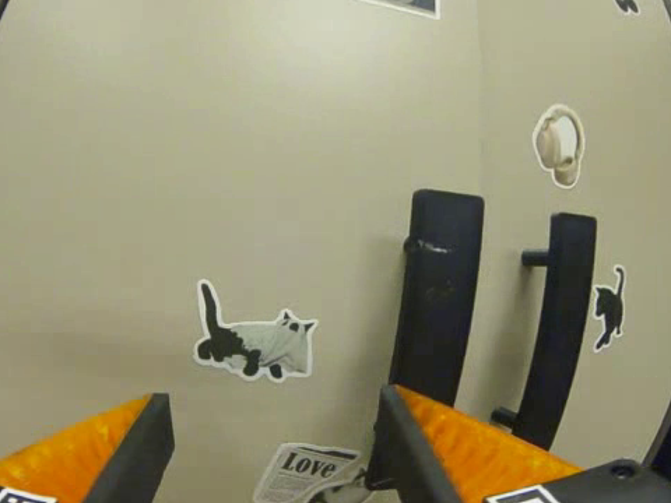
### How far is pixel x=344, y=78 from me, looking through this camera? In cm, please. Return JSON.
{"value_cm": 20.1}

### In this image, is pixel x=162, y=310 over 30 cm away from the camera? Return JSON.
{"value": false}

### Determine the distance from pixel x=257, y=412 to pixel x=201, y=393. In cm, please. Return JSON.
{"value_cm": 2.7}

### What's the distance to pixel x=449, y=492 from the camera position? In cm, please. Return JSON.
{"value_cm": 8.9}

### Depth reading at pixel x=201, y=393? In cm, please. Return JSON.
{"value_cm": 18.2}

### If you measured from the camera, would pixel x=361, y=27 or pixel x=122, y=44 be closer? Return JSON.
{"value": "pixel x=122, y=44"}

